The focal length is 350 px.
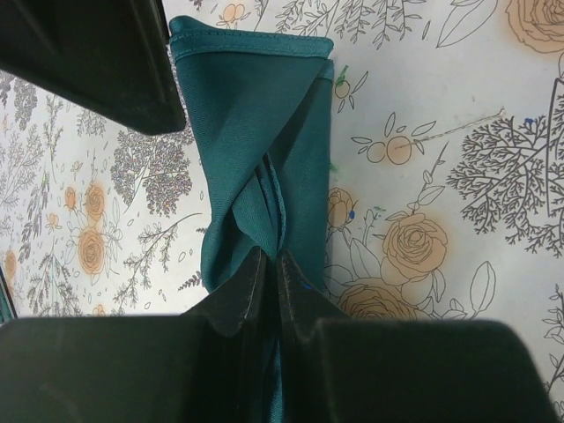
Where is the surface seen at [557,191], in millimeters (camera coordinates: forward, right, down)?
(124, 103, -8)

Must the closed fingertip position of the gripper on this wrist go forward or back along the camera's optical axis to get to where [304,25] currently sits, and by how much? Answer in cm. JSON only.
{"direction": "forward", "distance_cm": 3.0}

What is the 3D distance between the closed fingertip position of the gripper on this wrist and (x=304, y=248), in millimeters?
15

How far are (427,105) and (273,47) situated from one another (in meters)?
0.070

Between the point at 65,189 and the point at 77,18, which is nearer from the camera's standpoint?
the point at 77,18

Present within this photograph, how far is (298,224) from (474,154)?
0.077 m

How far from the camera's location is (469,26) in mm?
139

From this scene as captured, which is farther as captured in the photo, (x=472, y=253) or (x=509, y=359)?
(x=472, y=253)

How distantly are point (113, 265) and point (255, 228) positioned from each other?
180mm

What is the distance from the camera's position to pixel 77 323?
0.109 feet

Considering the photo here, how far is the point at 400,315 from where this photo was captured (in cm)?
15.4

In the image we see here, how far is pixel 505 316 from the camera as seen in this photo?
132 mm

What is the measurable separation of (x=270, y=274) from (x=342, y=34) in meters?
0.122

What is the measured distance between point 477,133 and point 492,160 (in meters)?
0.013

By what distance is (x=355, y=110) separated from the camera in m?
0.165

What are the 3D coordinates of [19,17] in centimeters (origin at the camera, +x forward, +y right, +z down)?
(7.0, -5.2, -4.0)

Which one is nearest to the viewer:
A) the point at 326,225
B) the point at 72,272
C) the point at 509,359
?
the point at 509,359

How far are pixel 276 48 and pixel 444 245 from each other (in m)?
0.107

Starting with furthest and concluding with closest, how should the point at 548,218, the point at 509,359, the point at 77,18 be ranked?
1. the point at 548,218
2. the point at 77,18
3. the point at 509,359

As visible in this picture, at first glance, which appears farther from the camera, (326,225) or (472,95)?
(326,225)

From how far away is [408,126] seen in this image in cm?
15.2

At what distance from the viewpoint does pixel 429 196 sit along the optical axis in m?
0.147

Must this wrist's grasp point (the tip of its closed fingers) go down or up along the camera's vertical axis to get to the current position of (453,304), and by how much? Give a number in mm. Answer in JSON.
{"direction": "down", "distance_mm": 19}

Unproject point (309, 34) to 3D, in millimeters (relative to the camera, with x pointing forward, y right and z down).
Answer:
(178, 18, -93)

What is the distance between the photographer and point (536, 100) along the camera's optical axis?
12.8cm

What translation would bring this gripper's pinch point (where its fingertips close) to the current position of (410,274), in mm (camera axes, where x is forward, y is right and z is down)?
(2, 61, 8)

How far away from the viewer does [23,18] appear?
70mm
